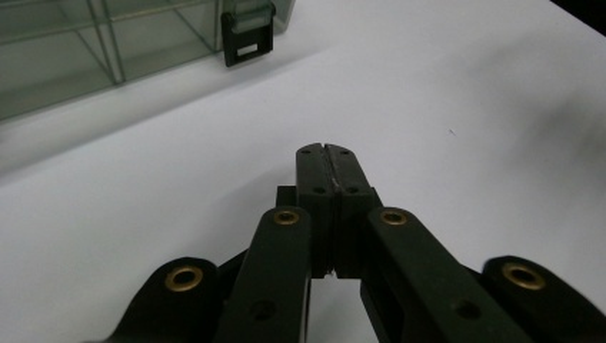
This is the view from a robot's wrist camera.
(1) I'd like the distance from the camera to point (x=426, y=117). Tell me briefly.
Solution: About 17.7 cm from the camera.
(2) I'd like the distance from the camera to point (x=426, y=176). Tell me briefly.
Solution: About 15.4 cm from the camera.
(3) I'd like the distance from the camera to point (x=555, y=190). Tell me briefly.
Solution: About 17.5 cm from the camera.
